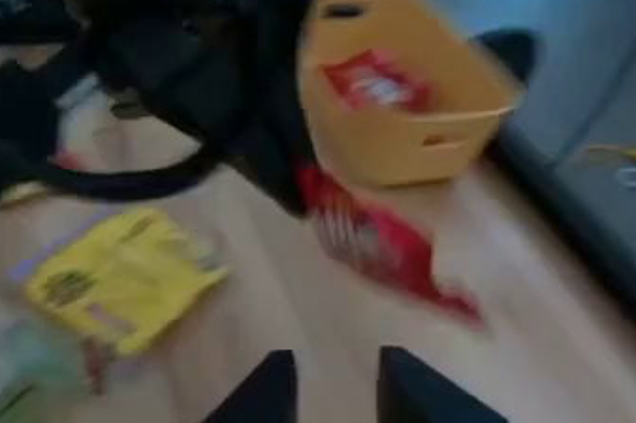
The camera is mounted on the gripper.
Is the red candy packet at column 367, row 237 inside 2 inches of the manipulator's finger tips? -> No.
